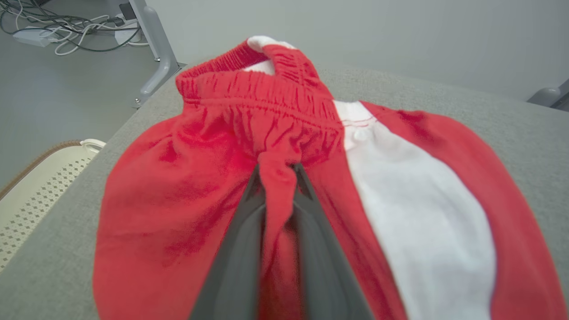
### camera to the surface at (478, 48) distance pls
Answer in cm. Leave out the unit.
40.0

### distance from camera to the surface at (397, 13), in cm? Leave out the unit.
40.0

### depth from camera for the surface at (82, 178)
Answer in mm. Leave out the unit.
164

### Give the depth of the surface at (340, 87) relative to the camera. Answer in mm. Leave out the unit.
212

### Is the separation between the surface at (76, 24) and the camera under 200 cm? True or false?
True

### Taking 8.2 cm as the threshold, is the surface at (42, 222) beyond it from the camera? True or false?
True

